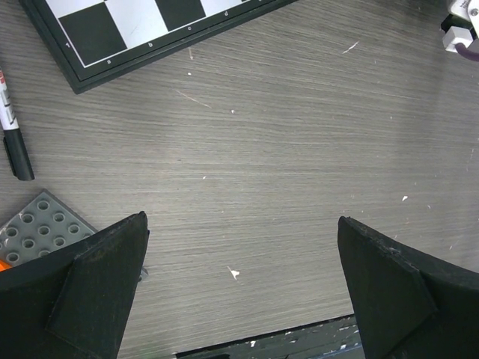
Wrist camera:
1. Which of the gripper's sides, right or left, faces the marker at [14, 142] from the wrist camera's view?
Left
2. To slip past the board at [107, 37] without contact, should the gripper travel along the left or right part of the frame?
Right
